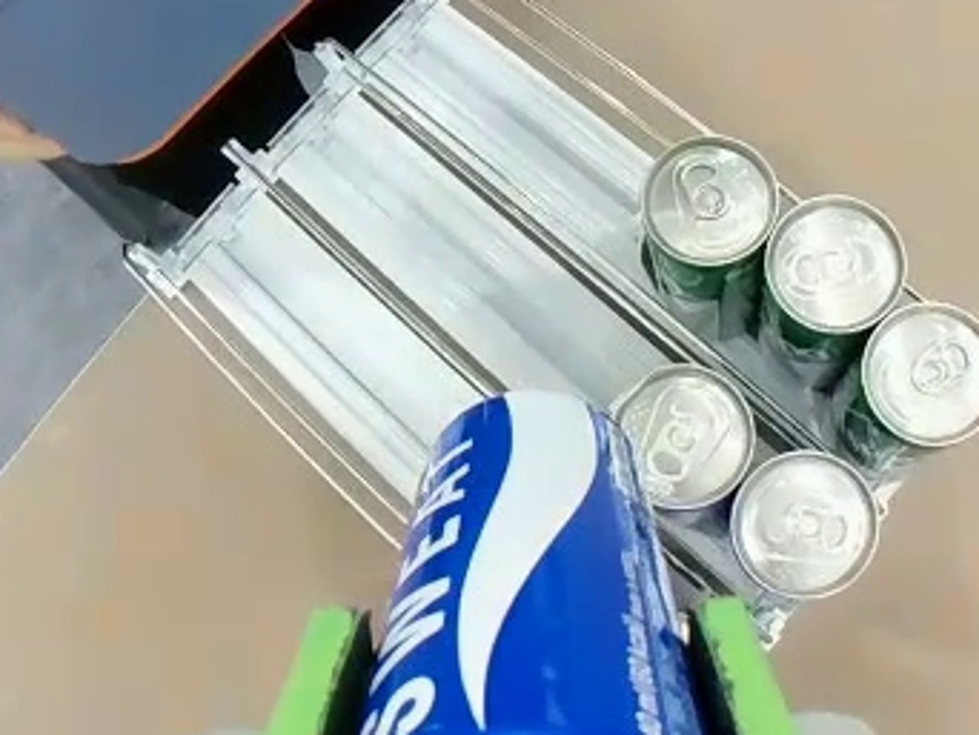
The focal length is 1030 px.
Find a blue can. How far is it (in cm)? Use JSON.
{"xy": [533, 596], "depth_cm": 13.2}
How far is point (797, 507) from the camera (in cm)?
34.6
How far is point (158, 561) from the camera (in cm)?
53.4
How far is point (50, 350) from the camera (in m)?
1.590
